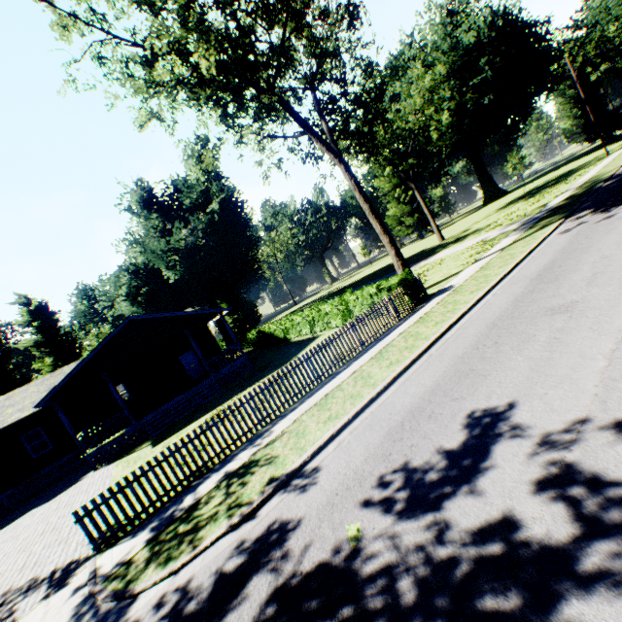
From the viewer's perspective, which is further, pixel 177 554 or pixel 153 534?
pixel 153 534

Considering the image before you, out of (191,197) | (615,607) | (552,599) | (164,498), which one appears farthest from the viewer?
(191,197)

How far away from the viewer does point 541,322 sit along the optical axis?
741 cm

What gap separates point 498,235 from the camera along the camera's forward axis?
73.5 feet

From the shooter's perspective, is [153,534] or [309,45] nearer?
[153,534]

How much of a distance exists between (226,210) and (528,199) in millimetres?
33604

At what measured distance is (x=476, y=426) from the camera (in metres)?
5.22

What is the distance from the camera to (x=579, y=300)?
7.46m

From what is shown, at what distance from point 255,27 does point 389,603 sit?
2113 cm

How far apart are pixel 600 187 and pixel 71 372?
33.3 m

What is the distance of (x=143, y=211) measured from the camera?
34.8 m

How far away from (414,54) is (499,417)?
74131 mm

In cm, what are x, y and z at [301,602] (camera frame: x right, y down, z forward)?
(-11, 362, 387)

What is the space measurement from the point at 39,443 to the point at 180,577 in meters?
30.7

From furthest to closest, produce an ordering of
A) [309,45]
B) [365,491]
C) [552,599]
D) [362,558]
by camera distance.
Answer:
[309,45] > [365,491] > [362,558] > [552,599]

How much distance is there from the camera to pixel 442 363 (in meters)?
8.01

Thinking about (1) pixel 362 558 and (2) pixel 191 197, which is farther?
(2) pixel 191 197

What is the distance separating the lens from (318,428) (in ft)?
25.9

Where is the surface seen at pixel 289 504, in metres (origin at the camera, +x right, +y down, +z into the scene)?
(-0.41, 3.62, 5.80)

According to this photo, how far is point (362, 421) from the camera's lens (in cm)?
735

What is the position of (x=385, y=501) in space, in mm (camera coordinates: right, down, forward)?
(1127, 2880, 4715)

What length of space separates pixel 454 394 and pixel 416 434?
4.32 ft

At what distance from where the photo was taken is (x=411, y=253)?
4803cm
